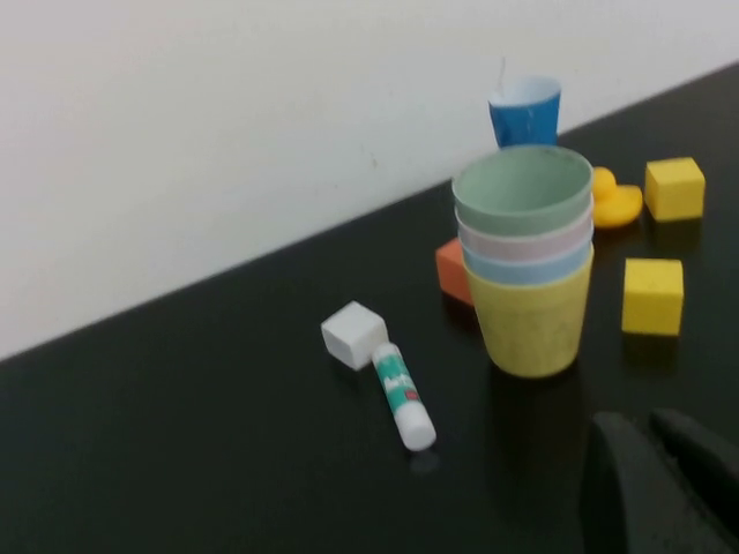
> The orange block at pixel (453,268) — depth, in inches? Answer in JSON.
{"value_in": 20.5}
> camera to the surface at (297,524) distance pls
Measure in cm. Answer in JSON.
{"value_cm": 39.3}
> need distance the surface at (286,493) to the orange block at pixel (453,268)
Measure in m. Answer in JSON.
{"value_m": 0.204}
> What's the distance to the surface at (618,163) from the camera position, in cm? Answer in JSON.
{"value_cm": 67.5}
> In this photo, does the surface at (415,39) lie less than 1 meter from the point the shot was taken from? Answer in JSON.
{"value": true}
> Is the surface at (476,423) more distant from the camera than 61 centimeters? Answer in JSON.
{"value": false}
